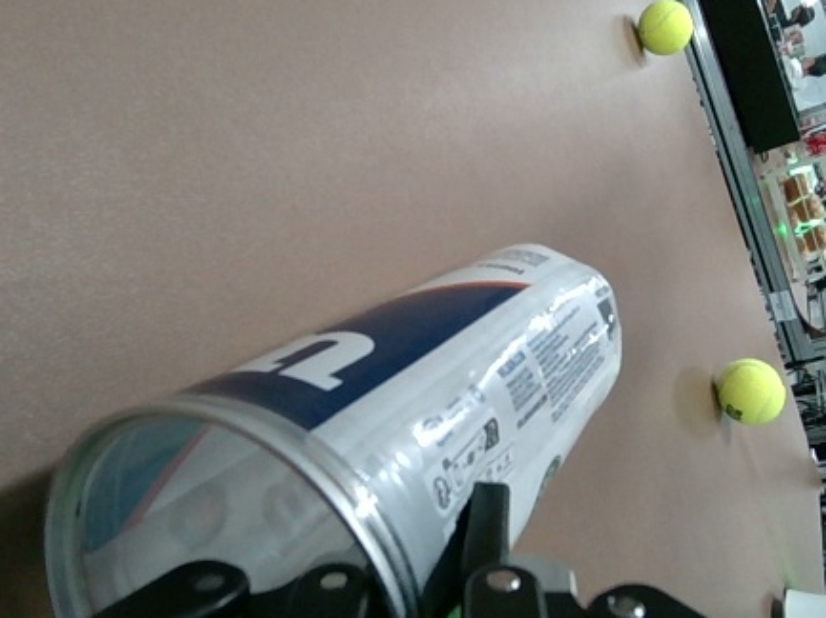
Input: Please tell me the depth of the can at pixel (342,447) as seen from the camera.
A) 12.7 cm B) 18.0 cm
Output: A
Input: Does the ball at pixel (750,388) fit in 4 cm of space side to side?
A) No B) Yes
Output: A
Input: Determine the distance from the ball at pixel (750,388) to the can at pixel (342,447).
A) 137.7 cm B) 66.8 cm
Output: B
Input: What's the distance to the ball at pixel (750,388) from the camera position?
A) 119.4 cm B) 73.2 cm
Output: B
